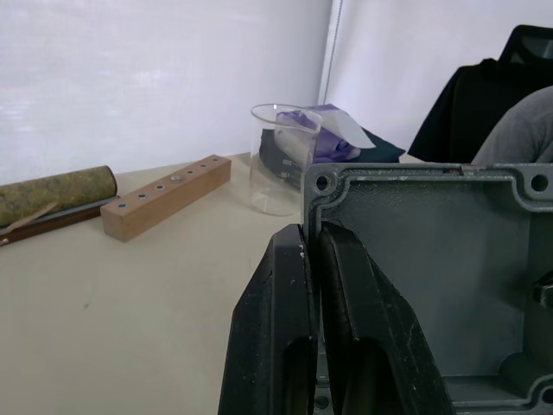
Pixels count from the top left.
Input: Assess if the ribbed underside seen at [431, 260] is at a larger distance from the camera than the surface at [168, 193].
Output: no
Input: Compute the depth of the surface at [531, 359] in camera coordinates.
Output: 10.4 cm
Input: What's the as-the-crow-flies distance from the surface at [289, 149] to the surface at [168, 193]?
Output: 15.9 cm
Input: Tell me which of the surface at [438, 181] and the surface at [289, 149] is more distant from the lens.
Output: the surface at [289, 149]
